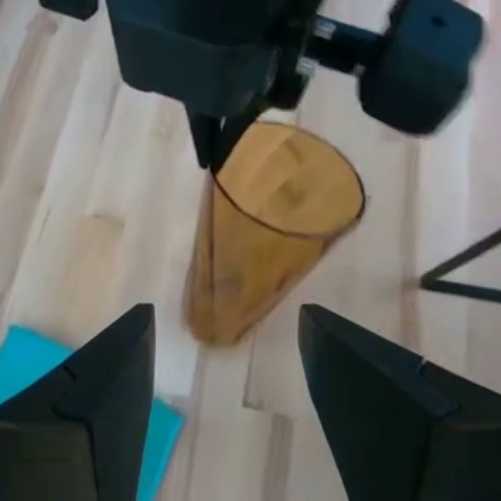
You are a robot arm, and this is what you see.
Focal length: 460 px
Operator: Give me the side offset to the tall amber translucent tumbler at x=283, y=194, measured from the fingertips. [mm] A rough figure will do. Say it as you would aloud.
Robot: Forty-six millimetres to the right
Operator: Looking at this photo, what's the depth of the tall amber translucent tumbler, in mm? A rough figure will do. Say it as you would aloud.
Robot: Two hundred ninety-five millimetres
